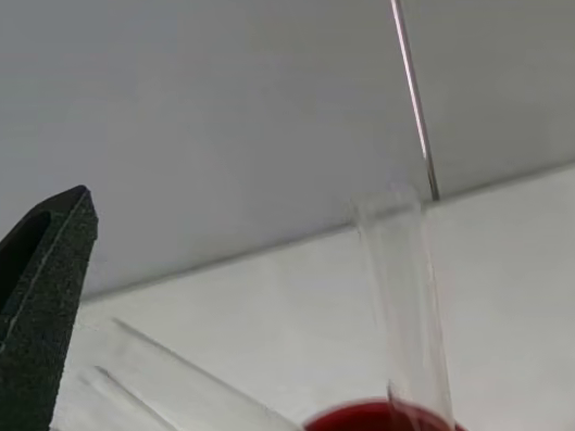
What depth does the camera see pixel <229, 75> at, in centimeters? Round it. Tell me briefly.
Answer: The depth of pixel <229, 75> is 30 centimetres.
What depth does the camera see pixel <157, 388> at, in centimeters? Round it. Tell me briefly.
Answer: The depth of pixel <157, 388> is 37 centimetres.
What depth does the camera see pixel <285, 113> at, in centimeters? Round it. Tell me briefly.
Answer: The depth of pixel <285, 113> is 32 centimetres.
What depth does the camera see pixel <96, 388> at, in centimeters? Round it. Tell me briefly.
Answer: The depth of pixel <96, 388> is 38 centimetres.
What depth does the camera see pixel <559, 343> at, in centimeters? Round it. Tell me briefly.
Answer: The depth of pixel <559, 343> is 32 centimetres.
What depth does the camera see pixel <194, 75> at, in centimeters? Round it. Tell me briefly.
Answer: The depth of pixel <194, 75> is 30 centimetres.
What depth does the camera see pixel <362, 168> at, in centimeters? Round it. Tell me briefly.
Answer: The image puts pixel <362, 168> at a depth of 36 centimetres.
